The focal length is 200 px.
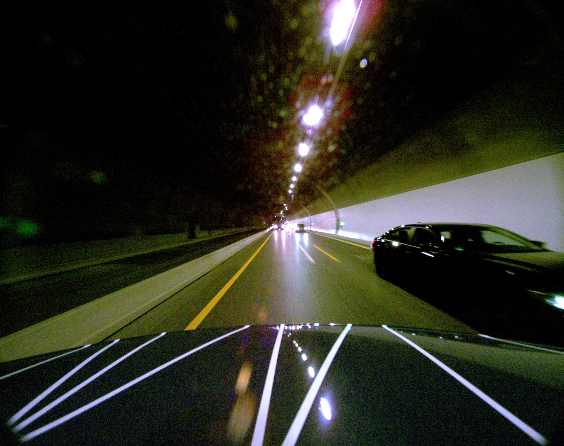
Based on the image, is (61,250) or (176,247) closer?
(61,250)

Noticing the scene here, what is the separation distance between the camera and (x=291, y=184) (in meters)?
29.8

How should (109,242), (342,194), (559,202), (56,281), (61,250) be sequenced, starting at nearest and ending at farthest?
(559,202)
(56,281)
(61,250)
(109,242)
(342,194)

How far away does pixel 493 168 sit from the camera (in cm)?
603

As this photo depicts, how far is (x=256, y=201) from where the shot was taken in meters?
35.1

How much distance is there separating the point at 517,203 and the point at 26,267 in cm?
1674

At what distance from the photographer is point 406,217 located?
1086cm

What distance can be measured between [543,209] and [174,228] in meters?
21.5

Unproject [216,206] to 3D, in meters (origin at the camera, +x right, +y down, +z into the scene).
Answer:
(-9.59, -2.66, 28.40)

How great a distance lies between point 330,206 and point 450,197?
17.6m

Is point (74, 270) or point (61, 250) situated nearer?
point (74, 270)

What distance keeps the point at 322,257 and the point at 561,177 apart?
7071 mm

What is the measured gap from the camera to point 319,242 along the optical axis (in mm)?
16276

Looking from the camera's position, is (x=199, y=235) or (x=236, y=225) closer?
(x=199, y=235)

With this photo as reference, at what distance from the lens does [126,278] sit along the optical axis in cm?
655

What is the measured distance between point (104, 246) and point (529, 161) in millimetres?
17570

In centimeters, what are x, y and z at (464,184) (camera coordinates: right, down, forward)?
(650, -147, 709)

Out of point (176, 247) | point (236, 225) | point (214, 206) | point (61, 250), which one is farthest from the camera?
point (236, 225)

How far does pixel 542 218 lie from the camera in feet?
16.9

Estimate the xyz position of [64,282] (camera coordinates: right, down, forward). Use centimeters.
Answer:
(-696, 182, 632)

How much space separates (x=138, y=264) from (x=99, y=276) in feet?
6.35

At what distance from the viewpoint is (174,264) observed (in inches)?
349

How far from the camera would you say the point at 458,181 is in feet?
23.9
